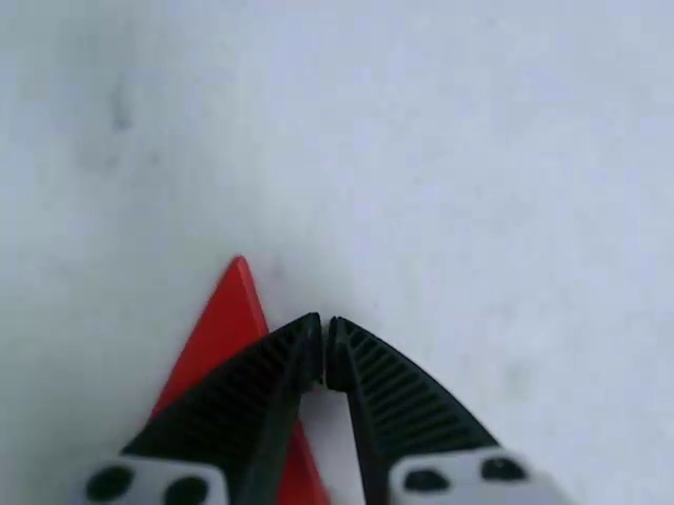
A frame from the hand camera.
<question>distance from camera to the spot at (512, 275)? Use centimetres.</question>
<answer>14.7 cm</answer>
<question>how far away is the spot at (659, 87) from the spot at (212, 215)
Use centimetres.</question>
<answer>14.4 cm</answer>
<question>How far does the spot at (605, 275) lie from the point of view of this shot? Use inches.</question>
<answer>5.8 in</answer>
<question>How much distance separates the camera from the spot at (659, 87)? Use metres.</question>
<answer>0.148 m</answer>
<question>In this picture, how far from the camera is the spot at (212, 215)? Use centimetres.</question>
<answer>15.0 cm</answer>
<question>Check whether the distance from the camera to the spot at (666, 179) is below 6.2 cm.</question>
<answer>no</answer>
